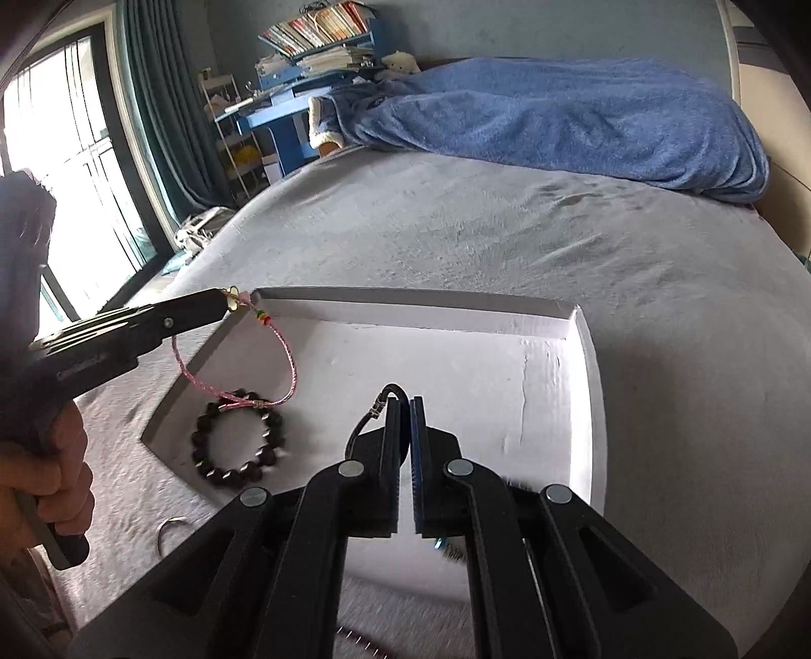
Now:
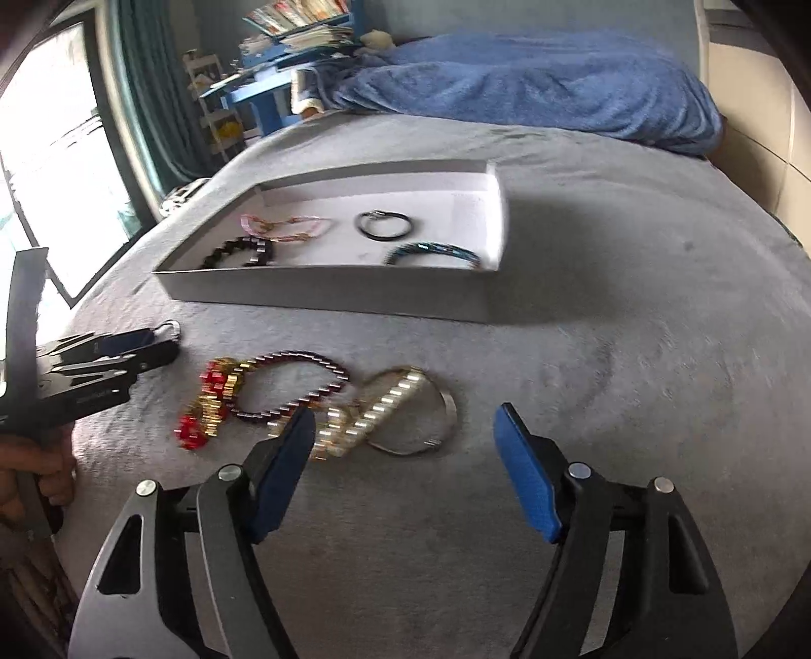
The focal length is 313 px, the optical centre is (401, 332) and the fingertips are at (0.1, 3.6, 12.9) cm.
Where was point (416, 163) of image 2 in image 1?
[469, 296]
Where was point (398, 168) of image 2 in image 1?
[445, 298]
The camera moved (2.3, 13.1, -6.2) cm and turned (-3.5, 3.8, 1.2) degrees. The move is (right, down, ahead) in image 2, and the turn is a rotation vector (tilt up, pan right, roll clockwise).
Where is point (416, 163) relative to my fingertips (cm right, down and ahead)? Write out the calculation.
Match in image 1: (469, 296)
Lens distortion: too large to triangulate
Depth ~ 28.6 cm
Right of the camera ~ 1.5 cm
Down from the camera ~ -17.2 cm
From the fingertips = (right, down, depth) - fingertips = (1.5, -17.2, 28.6) - (0.1, 3.6, 12.9) = (1.4, -20.8, 15.7) cm
Between the fingers? no
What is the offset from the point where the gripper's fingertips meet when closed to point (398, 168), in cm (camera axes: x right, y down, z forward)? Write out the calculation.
Match in image 1: (445, 298)
Lens distortion: too large to triangulate
Depth ~ 29.3 cm
Right of the camera ~ -0.3 cm
Down from the camera ~ -17.0 cm
From the fingertips = (right, down, depth) - fingertips = (-0.3, -17.0, 29.3) - (0.1, 3.6, 12.9) = (-0.4, -20.6, 16.4) cm
Between the fingers? no
